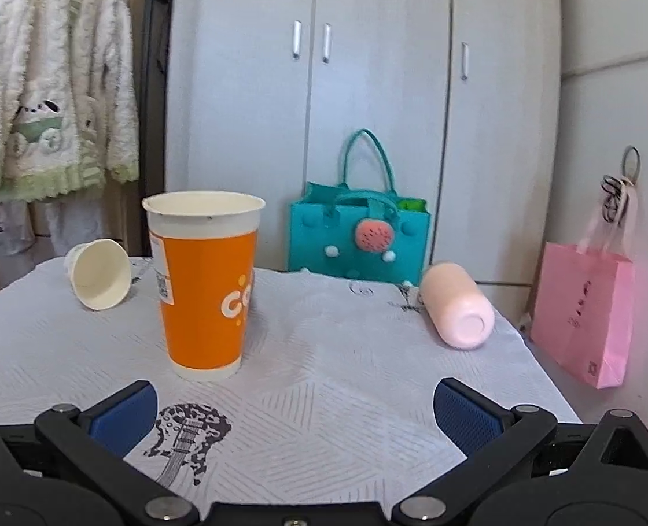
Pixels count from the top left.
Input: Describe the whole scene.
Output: A robot gripper with blue pads faces a surface covered by a white patterned cloth, which holds an orange and white paper cup, a small pale cup, a teal bag and a pink cylindrical object. Behind it are pale cabinet doors, with fluffy cream clothing hanging on the left and a pink bag hanging from a hook on the right wall.
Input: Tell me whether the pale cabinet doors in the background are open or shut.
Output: The cabinet doors are shut.
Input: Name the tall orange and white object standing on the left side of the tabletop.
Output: A paper cup
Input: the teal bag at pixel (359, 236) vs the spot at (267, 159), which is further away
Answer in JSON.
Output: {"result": "spot at (267, 159)"}
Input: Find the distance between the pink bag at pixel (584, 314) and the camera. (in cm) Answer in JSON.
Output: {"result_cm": 78.7}
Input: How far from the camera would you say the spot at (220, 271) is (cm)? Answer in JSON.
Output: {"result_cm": 27.6}
